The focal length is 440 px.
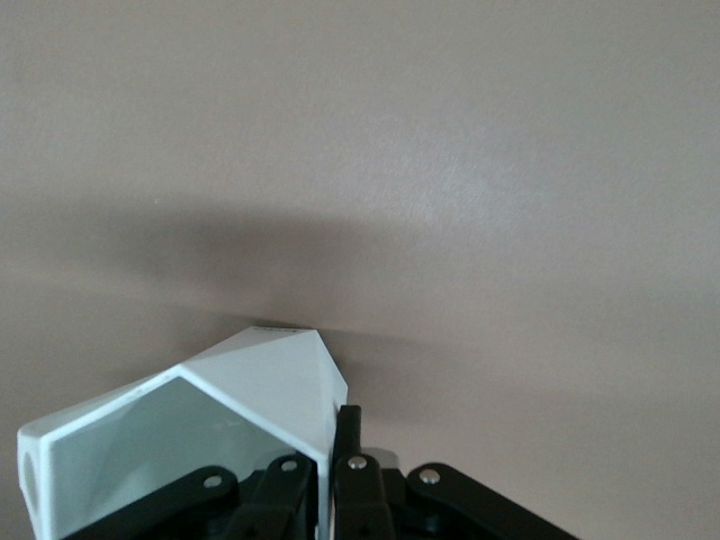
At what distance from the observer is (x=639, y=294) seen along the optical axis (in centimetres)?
21.6

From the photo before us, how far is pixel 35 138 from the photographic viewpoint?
199 mm

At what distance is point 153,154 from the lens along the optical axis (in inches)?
7.91

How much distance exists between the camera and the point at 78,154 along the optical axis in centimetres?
20.0

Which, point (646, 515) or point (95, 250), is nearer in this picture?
point (95, 250)

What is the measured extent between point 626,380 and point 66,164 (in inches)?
11.59

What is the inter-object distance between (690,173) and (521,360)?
0.121 meters

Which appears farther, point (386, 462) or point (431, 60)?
point (386, 462)

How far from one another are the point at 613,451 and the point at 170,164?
267 mm

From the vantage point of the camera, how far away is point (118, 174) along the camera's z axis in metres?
0.202

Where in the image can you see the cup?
(230, 410)

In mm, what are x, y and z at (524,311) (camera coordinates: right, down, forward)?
(81, 20, 216)

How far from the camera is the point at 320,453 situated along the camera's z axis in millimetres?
121

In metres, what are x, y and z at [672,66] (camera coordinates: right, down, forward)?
(0.144, -0.095, 0.200)

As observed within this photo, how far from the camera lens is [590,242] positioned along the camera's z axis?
21.2 cm

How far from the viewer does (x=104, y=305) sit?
211mm

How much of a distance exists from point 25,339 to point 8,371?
19mm
